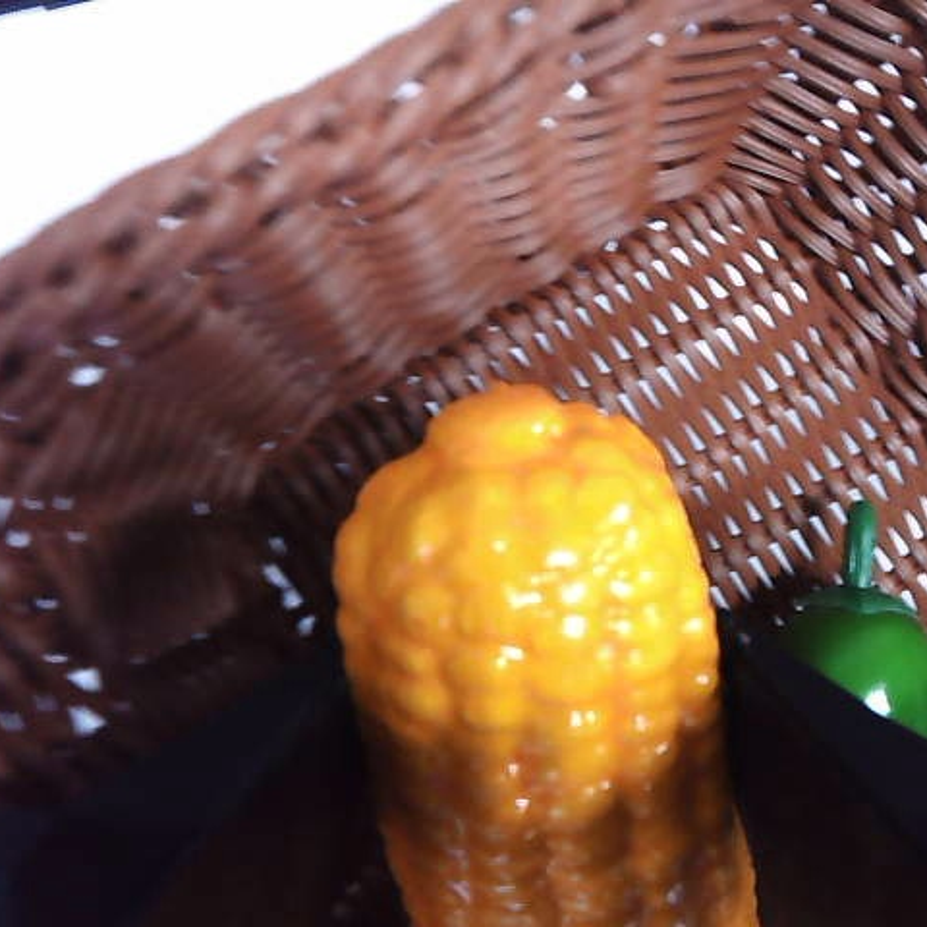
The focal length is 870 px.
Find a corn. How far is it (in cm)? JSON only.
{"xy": [532, 657], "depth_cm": 9.8}
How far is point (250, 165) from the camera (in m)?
0.148
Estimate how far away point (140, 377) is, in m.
0.161
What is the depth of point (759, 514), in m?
0.196
